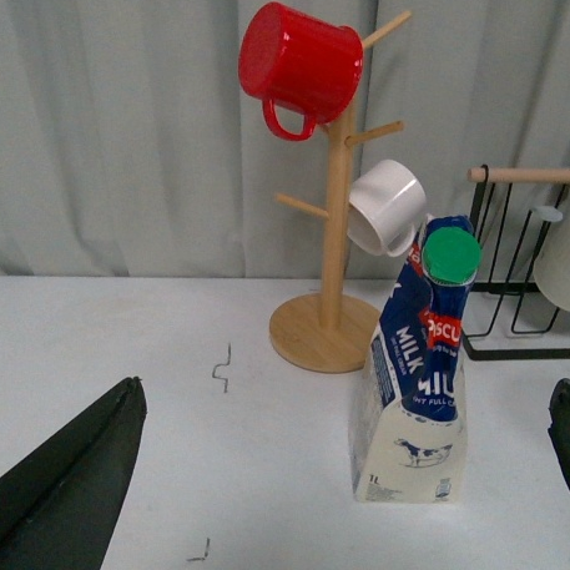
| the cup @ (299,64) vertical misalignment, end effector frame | Up 2.6 centimeters. |
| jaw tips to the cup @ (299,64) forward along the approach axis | 29.4 centimeters. |
